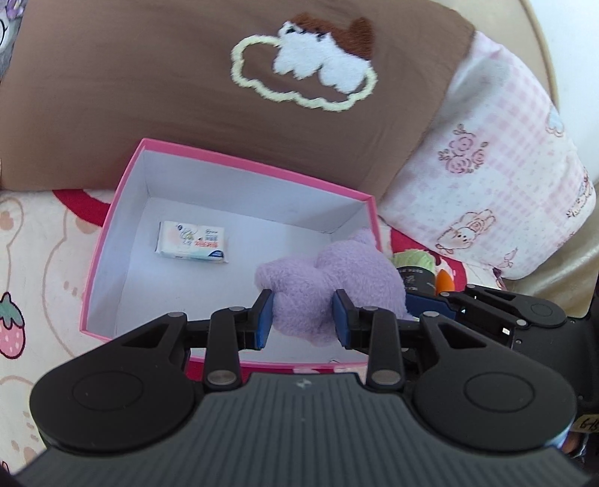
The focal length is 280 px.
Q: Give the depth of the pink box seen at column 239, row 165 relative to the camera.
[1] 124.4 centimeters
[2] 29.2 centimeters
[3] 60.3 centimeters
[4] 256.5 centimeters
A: [2]
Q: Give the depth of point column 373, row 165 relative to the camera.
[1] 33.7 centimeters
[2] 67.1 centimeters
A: [1]
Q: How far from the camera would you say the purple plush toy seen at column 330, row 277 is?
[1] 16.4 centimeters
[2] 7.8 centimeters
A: [1]
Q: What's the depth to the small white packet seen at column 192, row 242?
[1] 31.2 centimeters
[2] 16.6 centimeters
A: [1]
